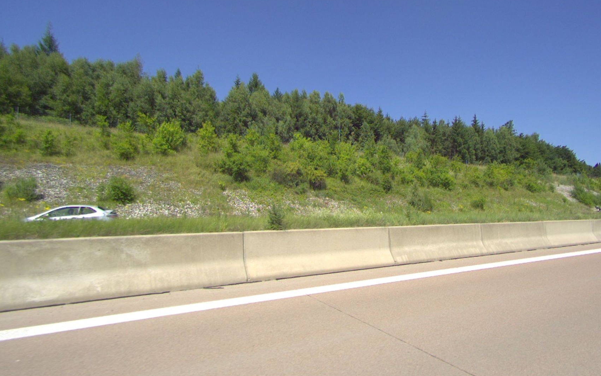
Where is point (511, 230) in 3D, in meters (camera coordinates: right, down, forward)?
(6.41, 1.25, 10.65)

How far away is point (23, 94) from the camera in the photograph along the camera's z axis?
150ft

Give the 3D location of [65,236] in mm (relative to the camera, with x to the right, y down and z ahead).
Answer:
(-3296, 657, 4836)

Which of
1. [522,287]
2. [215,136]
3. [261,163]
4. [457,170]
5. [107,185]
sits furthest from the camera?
[457,170]

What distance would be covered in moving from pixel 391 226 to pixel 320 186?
106 feet

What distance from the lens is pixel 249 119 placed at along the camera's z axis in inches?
2522

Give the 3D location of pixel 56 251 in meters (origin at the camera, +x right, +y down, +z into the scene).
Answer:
(-3.32, 0.82, 4.70)

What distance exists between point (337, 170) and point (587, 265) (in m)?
37.1

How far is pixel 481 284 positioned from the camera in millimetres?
5967

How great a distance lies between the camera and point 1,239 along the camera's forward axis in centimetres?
448

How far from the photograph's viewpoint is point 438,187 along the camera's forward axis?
51260 millimetres

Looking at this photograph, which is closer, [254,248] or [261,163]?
[254,248]

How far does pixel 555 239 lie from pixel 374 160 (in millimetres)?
43172

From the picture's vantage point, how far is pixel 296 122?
231 ft

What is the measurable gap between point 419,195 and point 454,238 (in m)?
35.8

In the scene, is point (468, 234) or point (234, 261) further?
point (468, 234)

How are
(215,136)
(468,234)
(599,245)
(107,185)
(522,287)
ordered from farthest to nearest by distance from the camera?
(215,136) → (107,185) → (599,245) → (468,234) → (522,287)

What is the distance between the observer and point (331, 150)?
55026 mm

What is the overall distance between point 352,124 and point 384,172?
3655cm

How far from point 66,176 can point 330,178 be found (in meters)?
26.7

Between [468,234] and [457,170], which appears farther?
[457,170]

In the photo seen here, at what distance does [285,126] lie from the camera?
224ft

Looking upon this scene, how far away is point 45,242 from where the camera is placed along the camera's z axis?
4.62 meters
